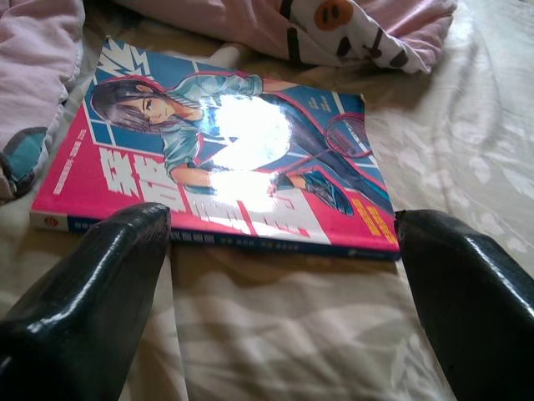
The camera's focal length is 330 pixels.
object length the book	203 mm
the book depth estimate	214 mm
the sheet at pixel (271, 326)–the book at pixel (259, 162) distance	99 mm
